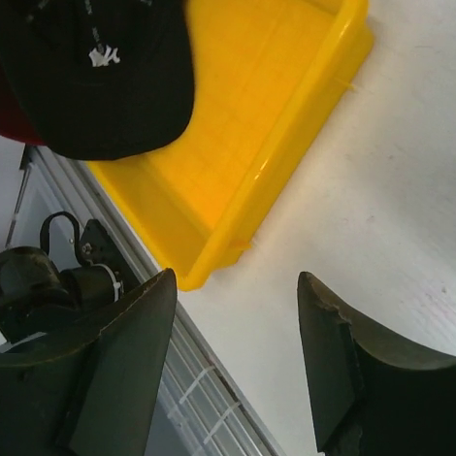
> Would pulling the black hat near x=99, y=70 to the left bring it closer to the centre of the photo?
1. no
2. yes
1.
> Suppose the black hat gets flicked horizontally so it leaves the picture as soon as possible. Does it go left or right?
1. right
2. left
2.
